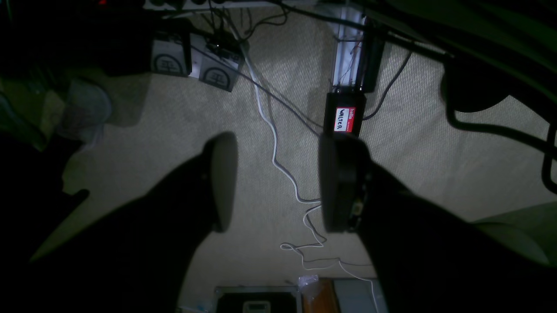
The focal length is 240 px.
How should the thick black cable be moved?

Gently, without yanking or kinking it.

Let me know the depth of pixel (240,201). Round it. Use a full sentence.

The z-distance from the camera to pixel (240,201) is 98 centimetres.

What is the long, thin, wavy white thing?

A thin cord or cable.

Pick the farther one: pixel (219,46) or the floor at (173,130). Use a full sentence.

For pixel (219,46) versus the floor at (173,130), the deeper object is the floor at (173,130).

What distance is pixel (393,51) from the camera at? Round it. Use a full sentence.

Seen from the camera, pixel (393,51) lies at a depth of 62 centimetres.

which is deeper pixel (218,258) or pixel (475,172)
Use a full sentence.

Of the pair pixel (218,258) and pixel (475,172), the one farther out is pixel (218,258).

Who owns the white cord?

Can't tell from the photo.

